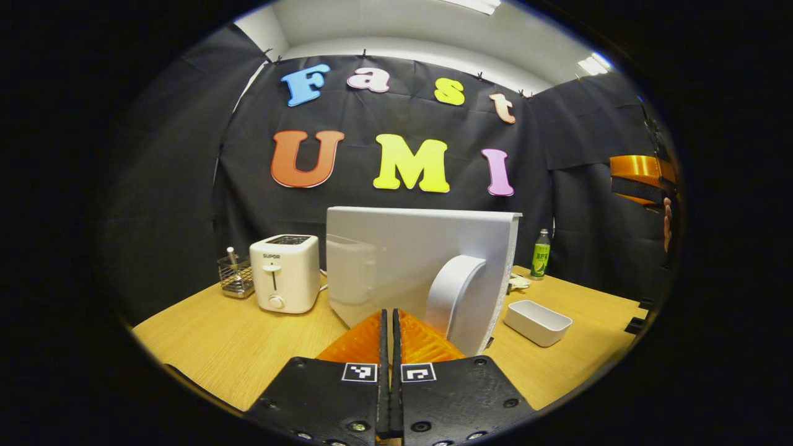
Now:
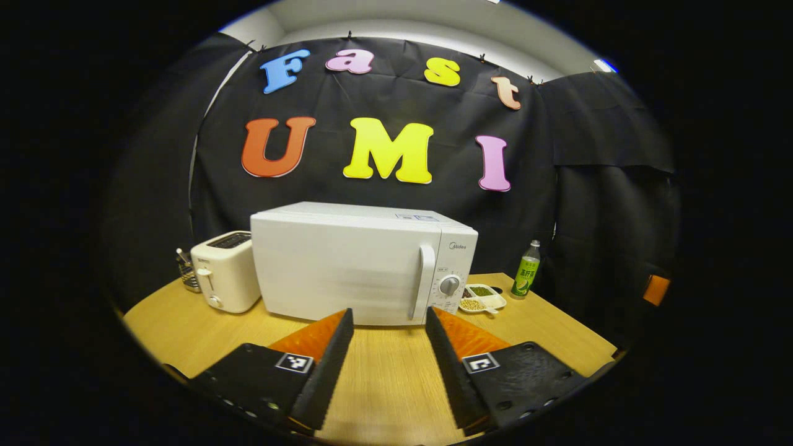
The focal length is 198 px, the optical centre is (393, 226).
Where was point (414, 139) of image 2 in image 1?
[431, 153]
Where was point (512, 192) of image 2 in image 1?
[515, 196]
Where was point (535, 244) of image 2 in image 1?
[544, 231]
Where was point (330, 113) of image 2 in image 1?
[356, 128]
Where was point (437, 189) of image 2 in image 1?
[454, 197]
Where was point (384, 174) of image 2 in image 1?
[409, 185]
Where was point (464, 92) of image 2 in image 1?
[468, 110]
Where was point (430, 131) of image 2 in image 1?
[444, 146]
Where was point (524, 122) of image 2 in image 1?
[519, 134]
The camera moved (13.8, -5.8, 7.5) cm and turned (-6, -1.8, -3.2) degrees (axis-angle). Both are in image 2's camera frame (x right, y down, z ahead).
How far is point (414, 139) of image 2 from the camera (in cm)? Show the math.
Same point in image 1: (431, 153)
Lens distortion: too large to triangulate
Estimated depth ≈ 68.8 cm
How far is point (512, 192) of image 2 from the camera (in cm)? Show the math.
Same point in image 1: (515, 196)
Lens distortion: too large to triangulate
Estimated depth ≈ 74.0 cm
